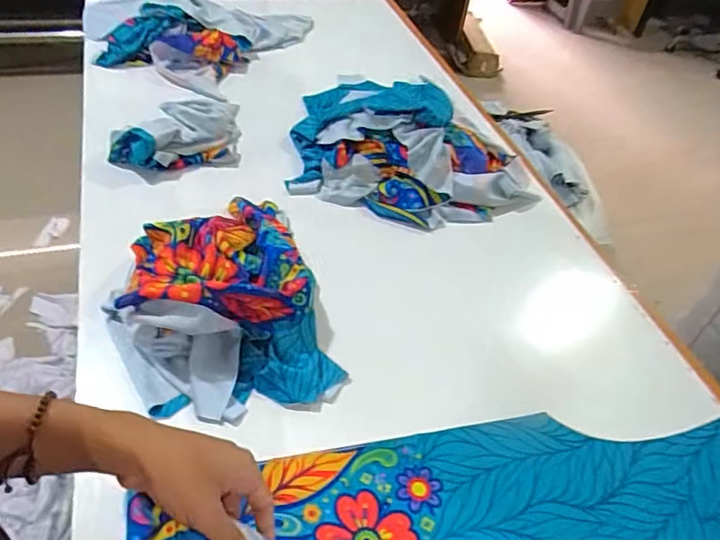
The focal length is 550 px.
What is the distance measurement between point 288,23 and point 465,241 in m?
0.770

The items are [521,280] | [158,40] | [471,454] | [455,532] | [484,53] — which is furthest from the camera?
[484,53]

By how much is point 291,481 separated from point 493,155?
66.1 cm

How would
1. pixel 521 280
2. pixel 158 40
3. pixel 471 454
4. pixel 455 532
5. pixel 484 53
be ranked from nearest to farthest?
pixel 455 532
pixel 471 454
pixel 521 280
pixel 158 40
pixel 484 53

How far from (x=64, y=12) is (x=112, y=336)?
224.5 centimetres

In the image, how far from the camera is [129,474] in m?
0.398

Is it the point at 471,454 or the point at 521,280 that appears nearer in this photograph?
the point at 471,454

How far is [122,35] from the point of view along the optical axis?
3.727 ft

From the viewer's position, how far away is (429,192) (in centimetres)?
87.7

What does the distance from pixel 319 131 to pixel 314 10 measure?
1.835 ft

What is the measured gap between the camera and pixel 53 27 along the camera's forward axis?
2373 millimetres

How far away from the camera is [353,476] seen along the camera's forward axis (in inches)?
23.24

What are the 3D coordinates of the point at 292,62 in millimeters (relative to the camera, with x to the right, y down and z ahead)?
(-146, -450, 1187)

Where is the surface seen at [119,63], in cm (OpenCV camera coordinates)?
(-50.0, -43.0, 114.0)

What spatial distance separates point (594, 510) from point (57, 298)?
160.4 cm

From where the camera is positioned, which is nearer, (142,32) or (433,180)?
(433,180)

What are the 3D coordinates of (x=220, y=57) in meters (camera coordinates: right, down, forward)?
(-0.292, -0.446, 1.150)

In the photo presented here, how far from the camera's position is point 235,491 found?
0.444m

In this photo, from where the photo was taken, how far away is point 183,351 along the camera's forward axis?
65.6cm

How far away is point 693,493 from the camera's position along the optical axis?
1.999 feet

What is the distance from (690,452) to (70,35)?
260.0 centimetres

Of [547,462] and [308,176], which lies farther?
[308,176]

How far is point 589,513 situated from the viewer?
0.588 metres
